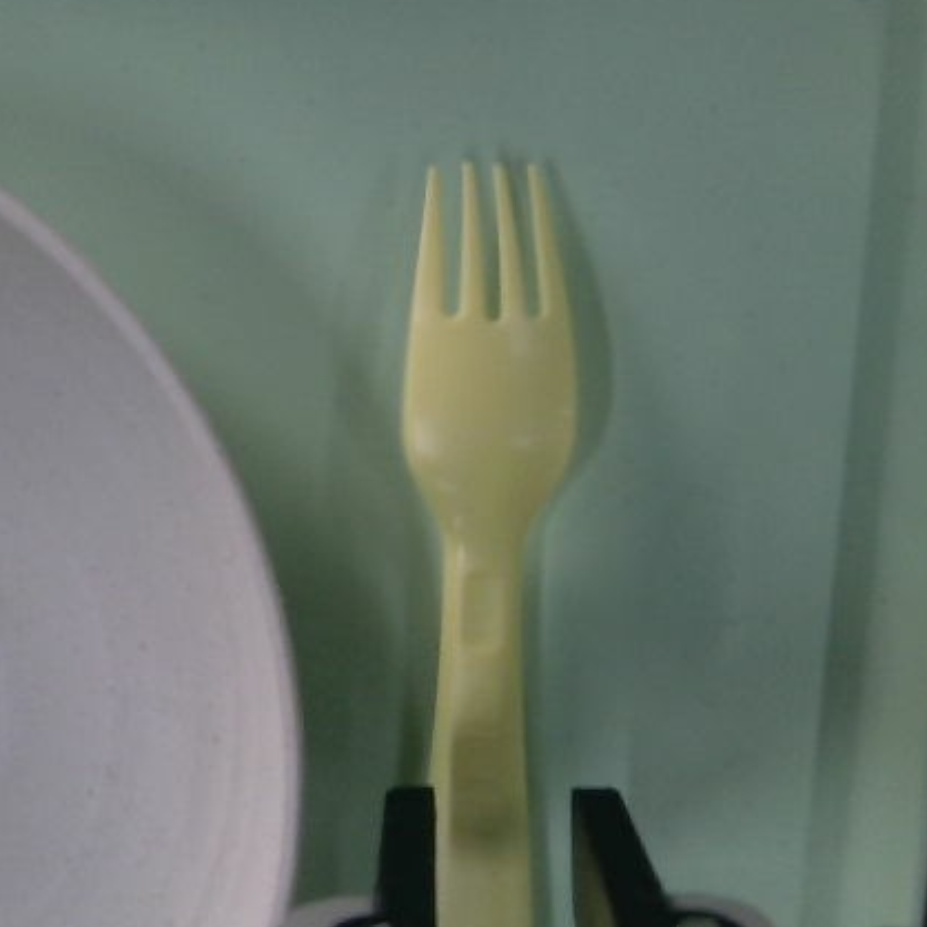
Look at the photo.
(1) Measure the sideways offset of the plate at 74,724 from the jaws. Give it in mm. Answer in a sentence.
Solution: My estimate is 72 millimeters left.
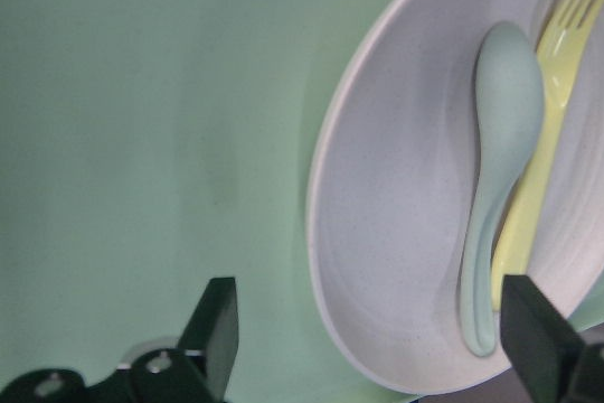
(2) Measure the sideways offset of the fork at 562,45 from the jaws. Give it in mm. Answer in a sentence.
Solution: My estimate is 87 millimeters right.
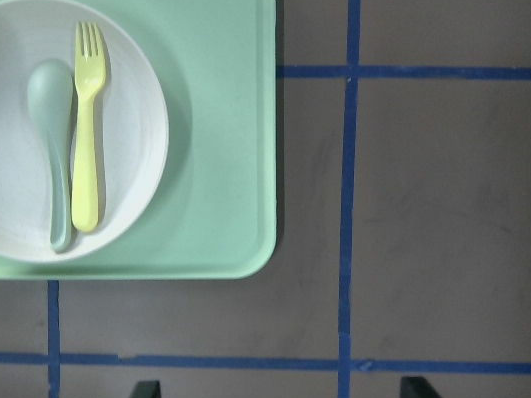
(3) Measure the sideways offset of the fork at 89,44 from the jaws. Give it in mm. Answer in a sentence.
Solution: My estimate is 134 millimeters left.
